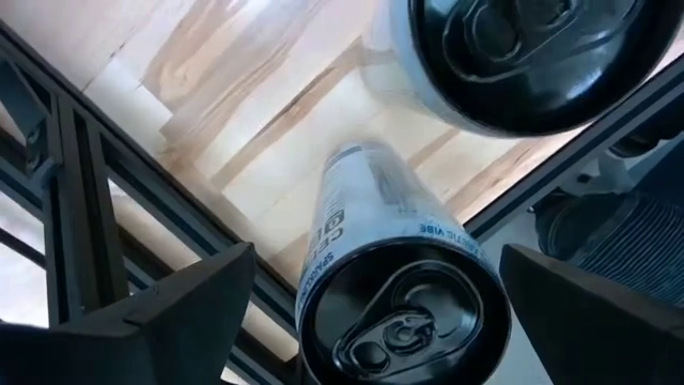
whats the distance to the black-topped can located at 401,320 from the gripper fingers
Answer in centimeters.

2.5cm.

